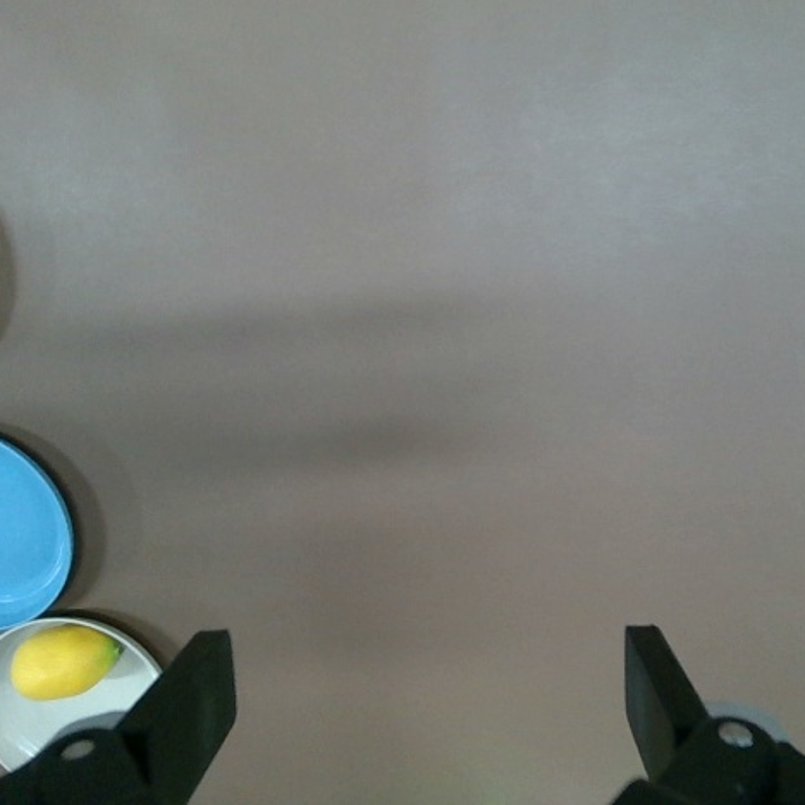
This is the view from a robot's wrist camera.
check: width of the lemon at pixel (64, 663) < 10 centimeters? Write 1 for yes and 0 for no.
1
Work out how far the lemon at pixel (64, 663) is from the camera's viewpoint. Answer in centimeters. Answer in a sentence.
The estimated depth of the lemon at pixel (64, 663) from the camera is 58.8 centimeters.
